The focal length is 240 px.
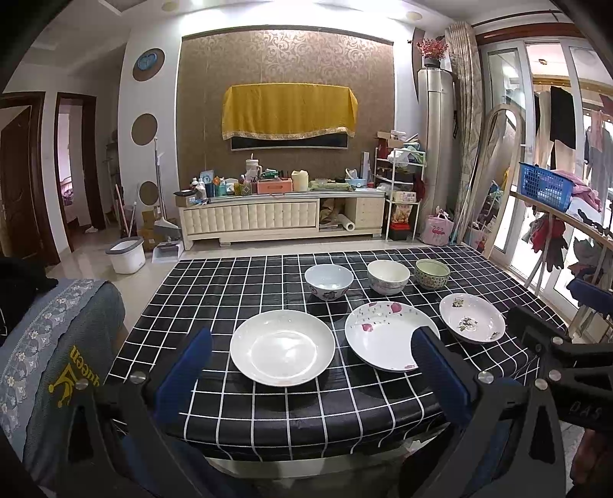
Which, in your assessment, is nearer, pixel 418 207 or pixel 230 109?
pixel 230 109

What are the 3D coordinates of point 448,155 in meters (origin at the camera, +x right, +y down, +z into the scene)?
(1.301, -0.956, 1.775)

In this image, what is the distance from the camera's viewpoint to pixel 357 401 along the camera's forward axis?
30.8cm

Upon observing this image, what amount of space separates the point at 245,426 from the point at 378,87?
8.335 ft

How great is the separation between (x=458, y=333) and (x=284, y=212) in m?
1.626

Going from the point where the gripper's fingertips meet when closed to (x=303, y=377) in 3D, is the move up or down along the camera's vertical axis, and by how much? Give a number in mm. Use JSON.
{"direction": "down", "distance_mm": 156}

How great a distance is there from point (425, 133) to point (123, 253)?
2728 mm

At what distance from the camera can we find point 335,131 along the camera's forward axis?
6.153 ft

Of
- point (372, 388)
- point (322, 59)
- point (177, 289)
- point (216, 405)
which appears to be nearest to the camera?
point (216, 405)

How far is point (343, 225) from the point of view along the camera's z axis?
80.52 inches

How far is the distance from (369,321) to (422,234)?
73.36 inches

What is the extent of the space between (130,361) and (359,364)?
0.444 meters

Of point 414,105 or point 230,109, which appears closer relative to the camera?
point 230,109

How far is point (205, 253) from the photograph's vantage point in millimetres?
1769

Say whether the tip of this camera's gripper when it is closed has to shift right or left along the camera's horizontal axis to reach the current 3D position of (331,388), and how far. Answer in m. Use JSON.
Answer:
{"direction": "right", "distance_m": 0.034}

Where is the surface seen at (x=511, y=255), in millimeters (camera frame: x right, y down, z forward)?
(1829, -13, 1554)

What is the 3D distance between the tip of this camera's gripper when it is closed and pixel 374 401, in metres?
0.275

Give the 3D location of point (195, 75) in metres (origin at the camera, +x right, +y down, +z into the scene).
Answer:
(-1.051, -1.662, 1.466)

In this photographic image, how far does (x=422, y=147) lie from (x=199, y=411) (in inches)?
93.31

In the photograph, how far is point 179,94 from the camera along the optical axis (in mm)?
1523

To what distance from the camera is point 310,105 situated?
1.741 meters

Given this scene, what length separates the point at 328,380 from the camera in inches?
13.66

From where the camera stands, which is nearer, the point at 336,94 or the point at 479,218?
the point at 336,94

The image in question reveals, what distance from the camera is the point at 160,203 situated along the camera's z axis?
1.597 m

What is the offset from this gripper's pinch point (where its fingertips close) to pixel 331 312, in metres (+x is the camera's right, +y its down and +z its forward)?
(0.048, 0.088, 0.381)

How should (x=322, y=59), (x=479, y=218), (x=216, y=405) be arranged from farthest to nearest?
(x=479, y=218)
(x=322, y=59)
(x=216, y=405)

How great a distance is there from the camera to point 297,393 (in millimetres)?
323
